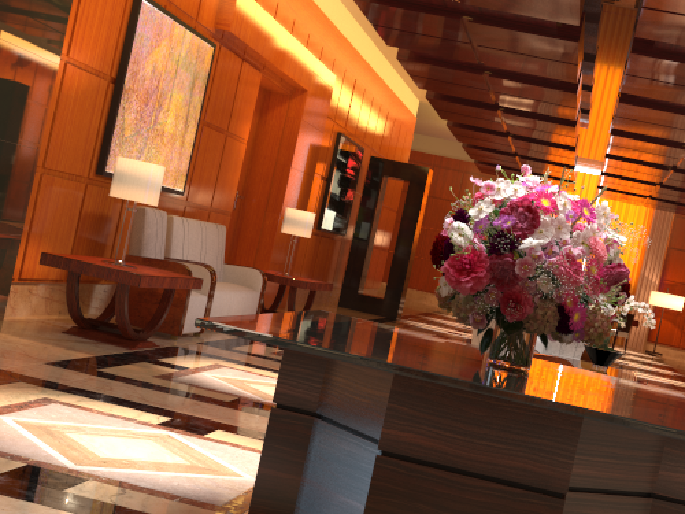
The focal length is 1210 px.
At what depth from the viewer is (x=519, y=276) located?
3.62 m

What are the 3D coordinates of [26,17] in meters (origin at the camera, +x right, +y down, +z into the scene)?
(-2.00, -1.52, 7.88)

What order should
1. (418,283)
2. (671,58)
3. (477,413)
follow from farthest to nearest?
(418,283) > (671,58) > (477,413)

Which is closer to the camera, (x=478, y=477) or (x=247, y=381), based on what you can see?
(x=478, y=477)

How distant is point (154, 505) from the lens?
13.8 feet

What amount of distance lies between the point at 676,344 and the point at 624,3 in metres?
18.5

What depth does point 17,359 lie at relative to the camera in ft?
22.5

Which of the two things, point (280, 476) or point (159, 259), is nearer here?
point (280, 476)

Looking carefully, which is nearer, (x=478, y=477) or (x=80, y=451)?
(x=478, y=477)

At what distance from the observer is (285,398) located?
3.73 metres

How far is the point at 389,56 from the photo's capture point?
788 inches

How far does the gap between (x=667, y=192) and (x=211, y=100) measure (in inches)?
516

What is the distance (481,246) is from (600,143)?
2169 centimetres

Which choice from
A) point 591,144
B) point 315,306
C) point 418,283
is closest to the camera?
point 315,306

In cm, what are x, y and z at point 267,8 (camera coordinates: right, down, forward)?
(-79, -264, 1306)

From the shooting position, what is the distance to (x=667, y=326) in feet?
98.0

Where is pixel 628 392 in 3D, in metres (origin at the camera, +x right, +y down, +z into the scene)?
(0.93, 0.44, 3.88)

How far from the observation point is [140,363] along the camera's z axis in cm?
776

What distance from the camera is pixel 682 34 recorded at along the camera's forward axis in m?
9.80

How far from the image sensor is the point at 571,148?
19600 millimetres

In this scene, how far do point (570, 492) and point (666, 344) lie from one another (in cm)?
2763

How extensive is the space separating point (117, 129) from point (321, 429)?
6.43m

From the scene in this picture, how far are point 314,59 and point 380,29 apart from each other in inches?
89.3
